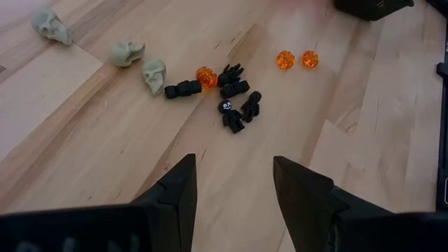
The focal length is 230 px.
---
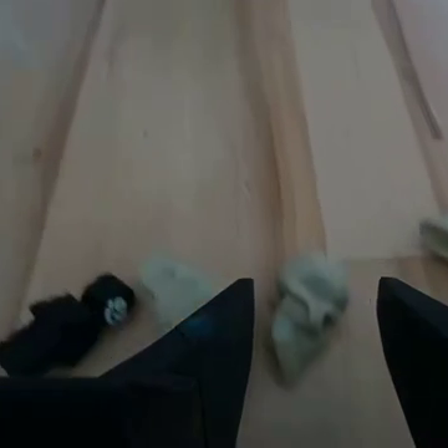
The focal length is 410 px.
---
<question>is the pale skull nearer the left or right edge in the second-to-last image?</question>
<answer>left</answer>
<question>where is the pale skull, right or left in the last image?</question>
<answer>right</answer>
